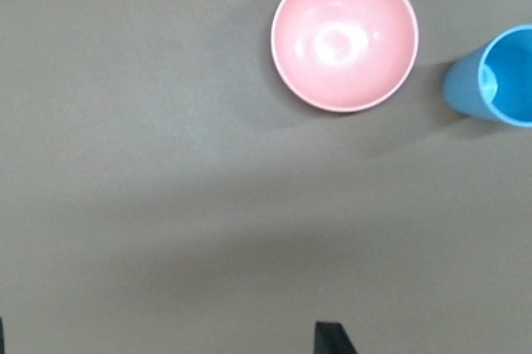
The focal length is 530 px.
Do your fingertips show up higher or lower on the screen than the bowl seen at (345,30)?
lower

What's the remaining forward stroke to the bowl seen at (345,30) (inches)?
15.0

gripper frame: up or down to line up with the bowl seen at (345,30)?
up

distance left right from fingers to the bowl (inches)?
6.4 right

